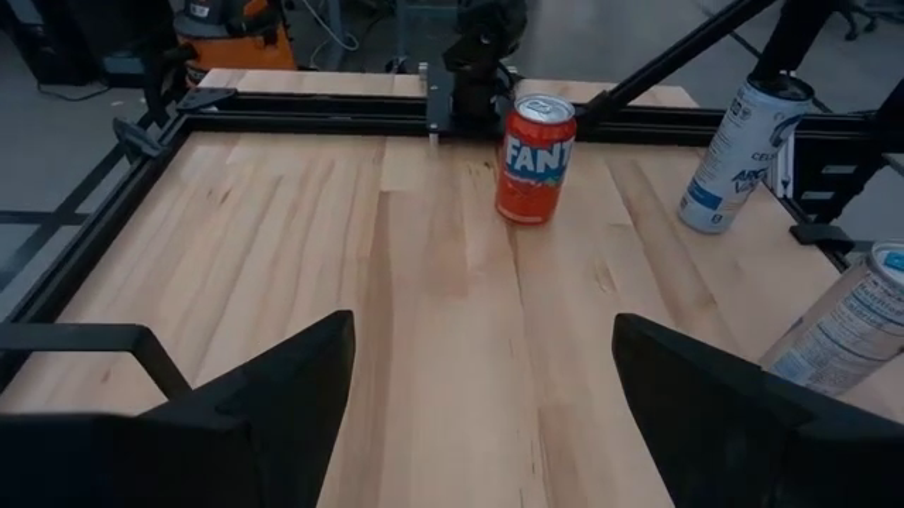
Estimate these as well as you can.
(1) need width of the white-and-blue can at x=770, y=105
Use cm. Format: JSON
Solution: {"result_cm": 5.7}
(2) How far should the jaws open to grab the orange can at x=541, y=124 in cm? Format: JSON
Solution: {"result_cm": 6.2}
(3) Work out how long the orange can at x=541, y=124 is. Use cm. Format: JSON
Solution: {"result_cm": 12.4}
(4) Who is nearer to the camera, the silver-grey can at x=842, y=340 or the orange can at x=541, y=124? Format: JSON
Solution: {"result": "silver-grey can"}
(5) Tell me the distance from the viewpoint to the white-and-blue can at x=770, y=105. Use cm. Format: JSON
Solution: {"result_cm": 38.8}
